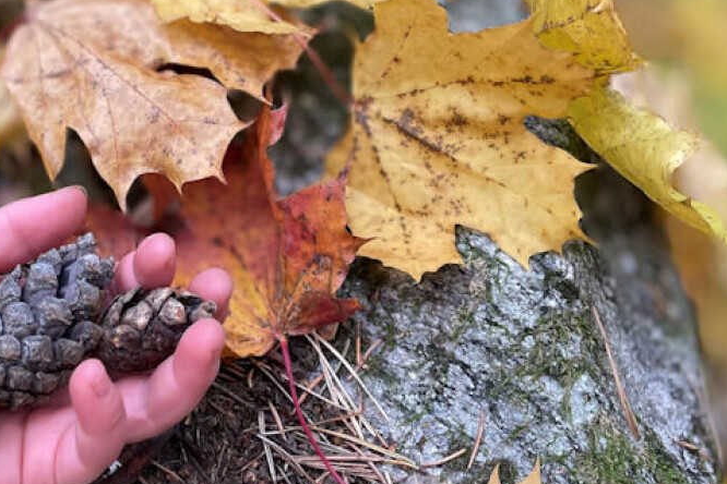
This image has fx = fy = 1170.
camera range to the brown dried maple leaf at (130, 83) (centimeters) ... 30.2
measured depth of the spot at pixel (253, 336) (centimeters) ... 28.5
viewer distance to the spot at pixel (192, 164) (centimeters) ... 28.5
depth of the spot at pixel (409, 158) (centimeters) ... 29.8
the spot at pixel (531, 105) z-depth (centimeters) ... 28.4
